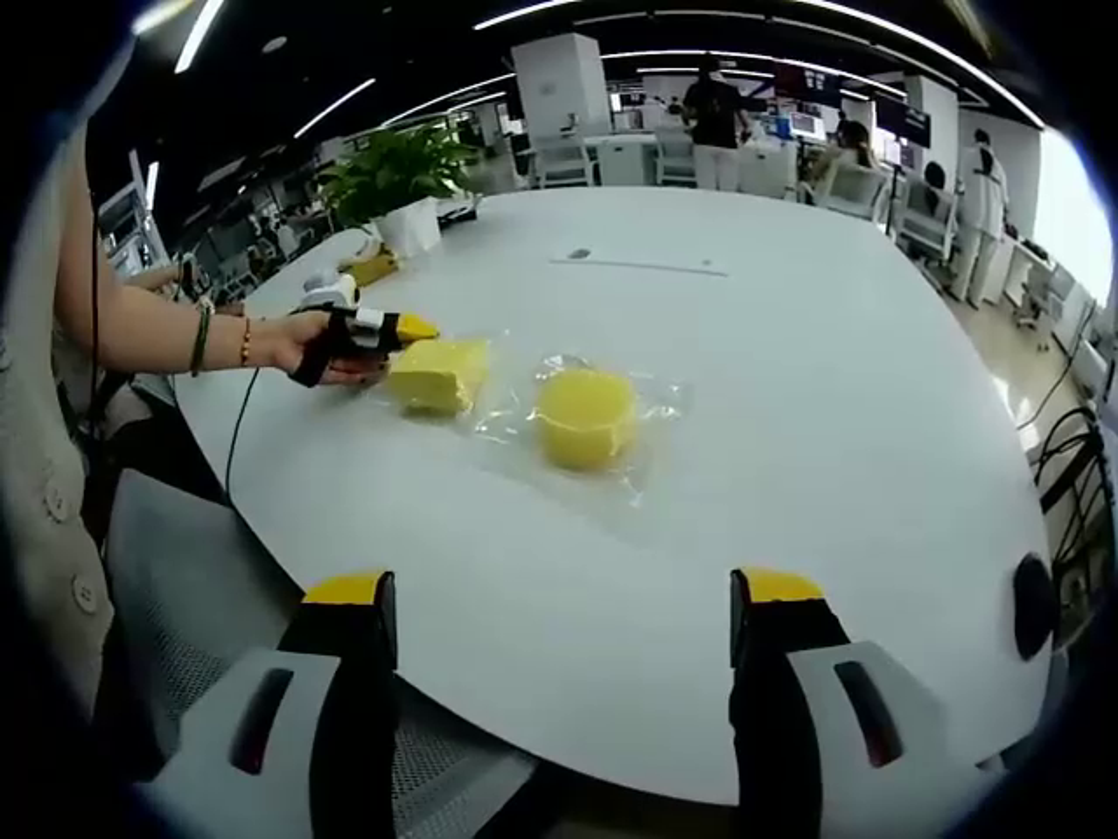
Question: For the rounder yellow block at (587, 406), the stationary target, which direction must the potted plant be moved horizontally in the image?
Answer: right

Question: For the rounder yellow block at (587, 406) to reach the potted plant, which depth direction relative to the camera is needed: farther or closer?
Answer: farther

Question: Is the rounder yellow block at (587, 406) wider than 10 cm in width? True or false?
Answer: False

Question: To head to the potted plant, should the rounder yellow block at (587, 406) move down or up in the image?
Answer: up

